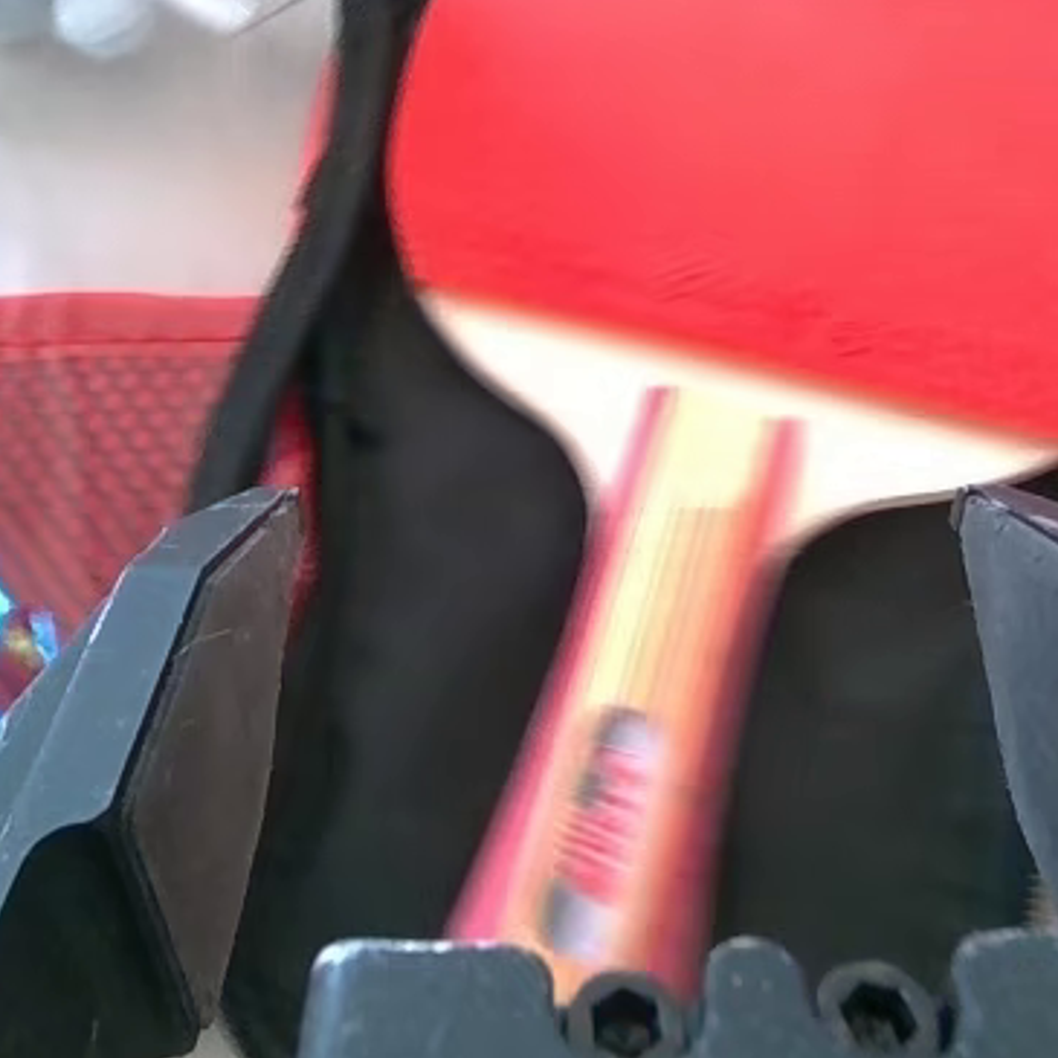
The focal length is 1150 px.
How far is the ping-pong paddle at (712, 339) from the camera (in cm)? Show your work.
Physical span ≈ 11.5 cm
Edge pixels: (400, 93), (917, 501)
Span in the image = √((917 − 400)² + (501 − 93)²) = 659 px
Depth = focal length × physical span ÷ span in the image = 1150 × 11.5 ÷ 659 = 20.1 cm
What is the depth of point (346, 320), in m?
0.195
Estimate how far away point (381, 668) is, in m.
0.179
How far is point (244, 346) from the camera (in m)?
0.188
